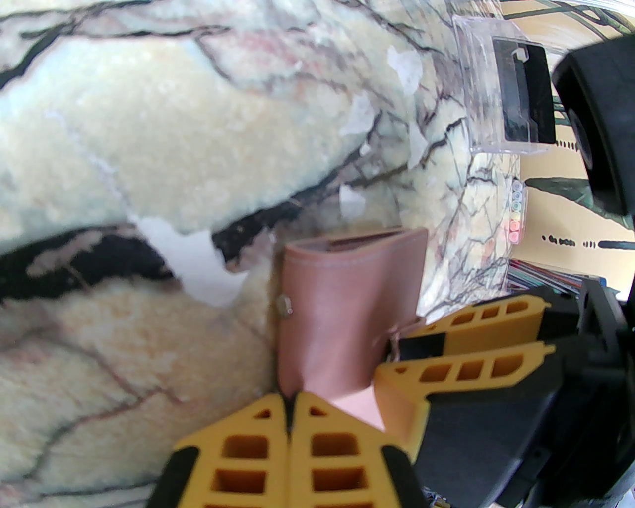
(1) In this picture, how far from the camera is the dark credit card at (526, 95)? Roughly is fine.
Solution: Around 7 inches.
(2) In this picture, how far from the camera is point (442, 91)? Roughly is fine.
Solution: Around 6 inches.
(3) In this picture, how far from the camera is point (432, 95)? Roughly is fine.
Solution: Around 6 inches.
